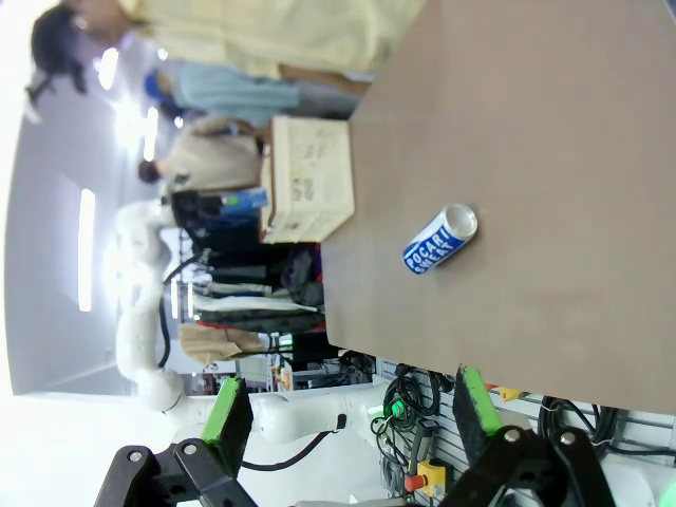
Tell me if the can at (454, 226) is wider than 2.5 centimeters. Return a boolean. true
